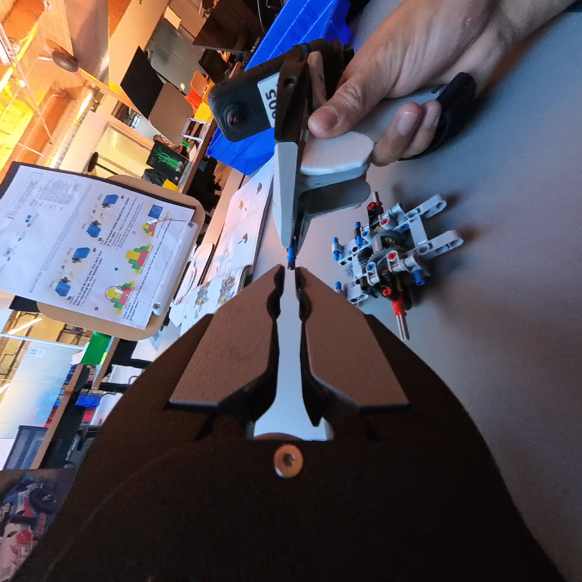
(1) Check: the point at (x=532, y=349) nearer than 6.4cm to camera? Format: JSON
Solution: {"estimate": false}
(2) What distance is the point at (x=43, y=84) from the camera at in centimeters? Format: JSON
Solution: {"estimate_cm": 445.1}
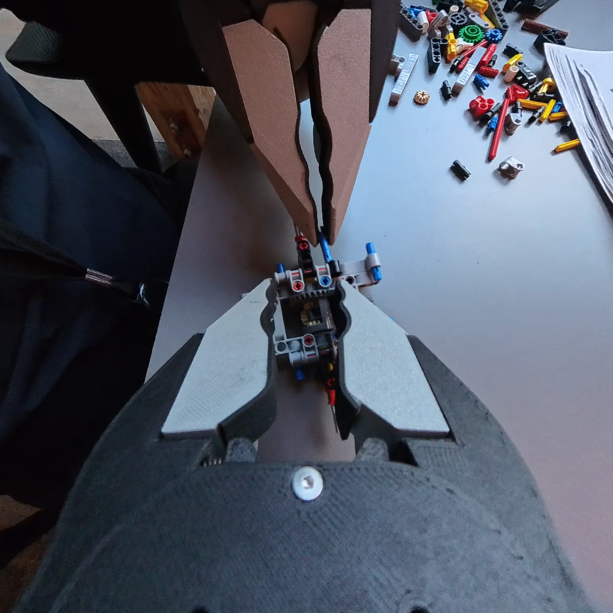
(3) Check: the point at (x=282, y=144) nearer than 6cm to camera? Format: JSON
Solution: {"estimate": false}
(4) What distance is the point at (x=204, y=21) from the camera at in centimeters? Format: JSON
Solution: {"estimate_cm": 10.3}
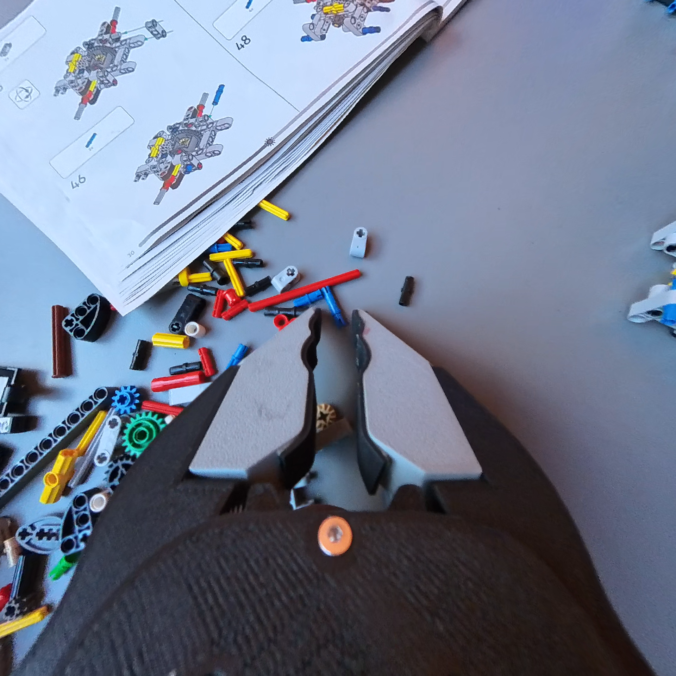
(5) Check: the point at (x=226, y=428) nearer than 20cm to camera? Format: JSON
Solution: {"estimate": true}
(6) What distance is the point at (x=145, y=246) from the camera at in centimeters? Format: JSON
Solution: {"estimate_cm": 15.4}
